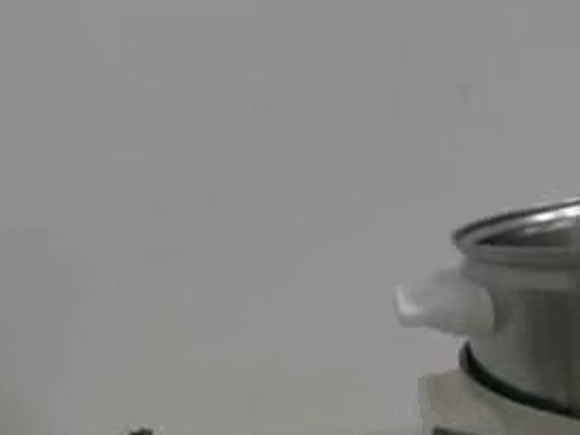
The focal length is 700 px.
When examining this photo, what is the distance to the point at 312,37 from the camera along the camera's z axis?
65.8 centimetres

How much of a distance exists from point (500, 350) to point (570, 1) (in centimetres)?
43.6

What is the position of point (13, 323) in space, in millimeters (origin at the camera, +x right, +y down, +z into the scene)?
(-273, 104, 673)

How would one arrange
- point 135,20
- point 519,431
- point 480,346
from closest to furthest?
point 519,431, point 480,346, point 135,20

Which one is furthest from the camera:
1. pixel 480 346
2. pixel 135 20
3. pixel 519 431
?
pixel 135 20

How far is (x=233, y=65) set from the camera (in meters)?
0.659

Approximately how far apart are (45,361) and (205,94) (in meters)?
0.304

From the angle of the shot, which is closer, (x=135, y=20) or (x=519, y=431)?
(x=519, y=431)

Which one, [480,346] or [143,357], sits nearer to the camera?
[480,346]

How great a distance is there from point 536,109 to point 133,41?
0.377 meters

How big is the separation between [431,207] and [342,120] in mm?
118

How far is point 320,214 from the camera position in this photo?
67.0cm

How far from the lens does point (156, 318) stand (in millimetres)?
674

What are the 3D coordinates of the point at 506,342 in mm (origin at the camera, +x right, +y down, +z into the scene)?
(103, 60, 334)

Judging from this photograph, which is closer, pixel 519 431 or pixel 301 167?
pixel 519 431

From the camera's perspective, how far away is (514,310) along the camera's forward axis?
12.78 inches

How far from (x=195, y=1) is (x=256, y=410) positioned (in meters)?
0.392

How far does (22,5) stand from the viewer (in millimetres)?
652

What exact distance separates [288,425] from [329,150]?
0.890 ft

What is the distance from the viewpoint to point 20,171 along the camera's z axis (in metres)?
0.663

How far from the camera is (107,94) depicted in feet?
2.163

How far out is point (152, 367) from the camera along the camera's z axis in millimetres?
678

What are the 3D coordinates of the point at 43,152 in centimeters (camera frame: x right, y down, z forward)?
(-23.4, -6.1, 66.2)
